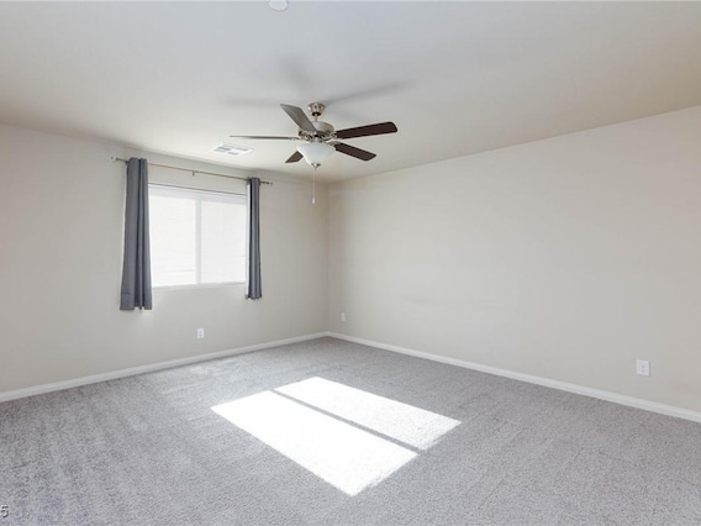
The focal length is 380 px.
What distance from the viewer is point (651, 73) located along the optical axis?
8.67ft

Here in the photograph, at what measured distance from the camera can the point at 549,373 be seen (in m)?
4.03

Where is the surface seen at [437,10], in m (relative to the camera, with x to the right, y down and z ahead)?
(0.43, -1.25, 1.91)

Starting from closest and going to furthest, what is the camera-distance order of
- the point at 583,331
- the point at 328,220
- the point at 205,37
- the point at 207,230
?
the point at 205,37 → the point at 583,331 → the point at 207,230 → the point at 328,220

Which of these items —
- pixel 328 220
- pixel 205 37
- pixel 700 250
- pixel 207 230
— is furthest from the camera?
pixel 328 220

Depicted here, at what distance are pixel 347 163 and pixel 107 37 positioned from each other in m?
3.11

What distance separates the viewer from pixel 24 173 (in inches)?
136

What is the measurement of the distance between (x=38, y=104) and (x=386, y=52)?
9.08 ft

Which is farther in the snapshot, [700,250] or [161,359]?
[161,359]

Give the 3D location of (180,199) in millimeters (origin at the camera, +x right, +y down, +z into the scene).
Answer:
(-2106, -787, 4625)

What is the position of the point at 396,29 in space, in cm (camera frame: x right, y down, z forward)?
(25, -126, 206)

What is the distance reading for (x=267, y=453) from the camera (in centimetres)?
255

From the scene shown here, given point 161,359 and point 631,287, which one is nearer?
point 631,287

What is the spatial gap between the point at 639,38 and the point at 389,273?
374 centimetres

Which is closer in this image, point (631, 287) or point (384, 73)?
point (384, 73)

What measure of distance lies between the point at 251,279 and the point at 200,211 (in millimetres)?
1123

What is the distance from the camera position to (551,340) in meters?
4.03

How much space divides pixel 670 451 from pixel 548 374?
134cm

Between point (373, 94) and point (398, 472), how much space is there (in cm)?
260

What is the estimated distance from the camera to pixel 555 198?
3965 millimetres

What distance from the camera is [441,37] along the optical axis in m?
2.15

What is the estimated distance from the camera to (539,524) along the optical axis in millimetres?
1945

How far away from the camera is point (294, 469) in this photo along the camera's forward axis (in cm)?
237
